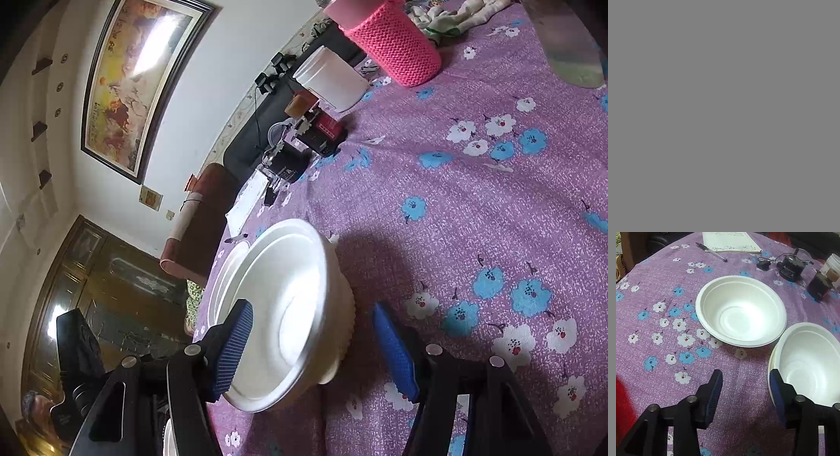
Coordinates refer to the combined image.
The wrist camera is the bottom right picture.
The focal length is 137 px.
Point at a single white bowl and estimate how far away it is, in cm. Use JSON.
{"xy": [741, 312], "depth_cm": 23.2}
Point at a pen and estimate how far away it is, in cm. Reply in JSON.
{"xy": [711, 252], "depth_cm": 30.5}
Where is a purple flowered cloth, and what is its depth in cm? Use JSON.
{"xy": [653, 316], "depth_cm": 19.0}
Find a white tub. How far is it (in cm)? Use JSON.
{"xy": [837, 268], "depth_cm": 29.8}
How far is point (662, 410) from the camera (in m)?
0.068
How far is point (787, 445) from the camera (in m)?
0.145
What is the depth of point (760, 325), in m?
0.220
